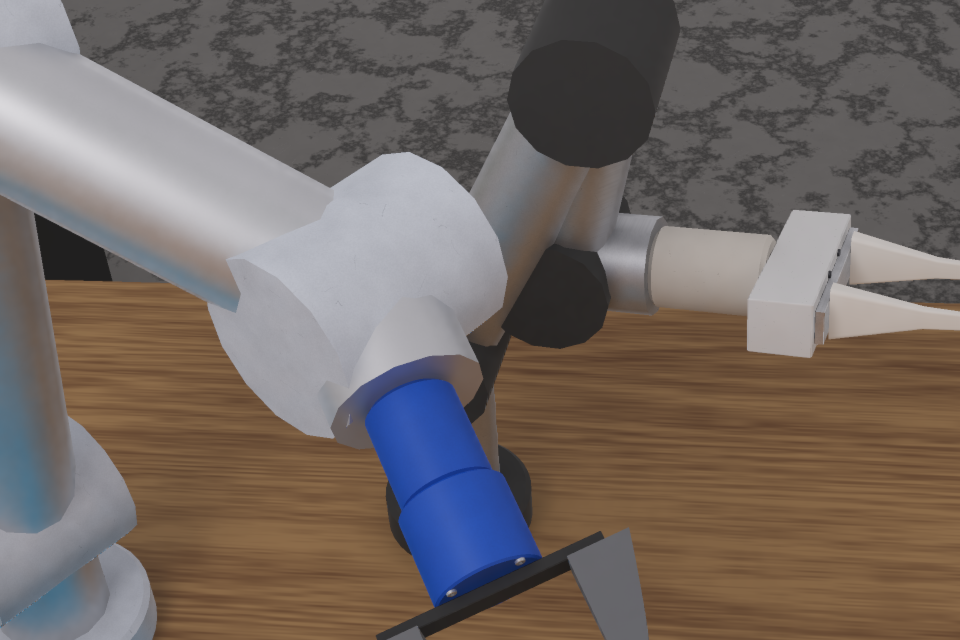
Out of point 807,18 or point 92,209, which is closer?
point 92,209

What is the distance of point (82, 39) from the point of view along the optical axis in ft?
12.148

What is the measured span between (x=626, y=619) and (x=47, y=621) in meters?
0.540

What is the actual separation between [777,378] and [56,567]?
62.1 centimetres

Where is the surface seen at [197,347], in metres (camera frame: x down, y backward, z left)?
(0.025, -1.383, 0.256)

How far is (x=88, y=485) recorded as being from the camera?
1034mm

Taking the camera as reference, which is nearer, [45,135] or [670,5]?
[45,135]

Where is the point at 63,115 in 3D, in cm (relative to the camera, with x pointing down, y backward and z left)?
(-9.8, -73.2, 20.0)

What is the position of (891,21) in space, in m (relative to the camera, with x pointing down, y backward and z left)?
(-0.696, -3.563, -0.959)

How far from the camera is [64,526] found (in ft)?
3.354

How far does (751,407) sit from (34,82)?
2.402 feet

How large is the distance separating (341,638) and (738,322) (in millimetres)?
474

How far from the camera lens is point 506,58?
3.529m

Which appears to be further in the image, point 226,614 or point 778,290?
point 226,614

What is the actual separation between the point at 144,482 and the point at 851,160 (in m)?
2.207

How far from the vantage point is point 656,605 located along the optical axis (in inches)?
44.58

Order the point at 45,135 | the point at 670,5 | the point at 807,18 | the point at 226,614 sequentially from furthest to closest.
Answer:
the point at 807,18 → the point at 226,614 → the point at 670,5 → the point at 45,135

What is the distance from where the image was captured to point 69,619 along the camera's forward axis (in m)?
1.079

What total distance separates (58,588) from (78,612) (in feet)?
0.107

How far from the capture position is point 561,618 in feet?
3.700

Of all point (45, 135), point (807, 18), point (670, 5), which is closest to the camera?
point (45, 135)

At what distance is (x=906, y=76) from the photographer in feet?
11.086

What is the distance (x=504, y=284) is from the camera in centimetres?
79.5
